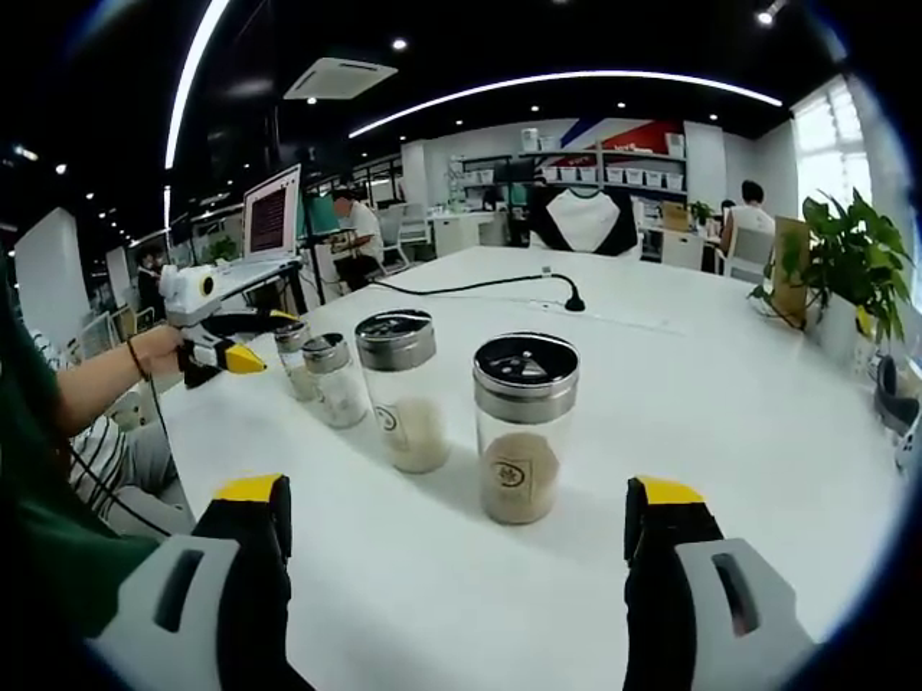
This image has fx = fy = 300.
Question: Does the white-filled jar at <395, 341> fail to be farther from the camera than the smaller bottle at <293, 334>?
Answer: yes

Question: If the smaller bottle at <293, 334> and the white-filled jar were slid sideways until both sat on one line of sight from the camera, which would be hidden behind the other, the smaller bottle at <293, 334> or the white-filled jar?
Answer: the smaller bottle

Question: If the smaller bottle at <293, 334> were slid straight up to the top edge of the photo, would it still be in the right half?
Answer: no

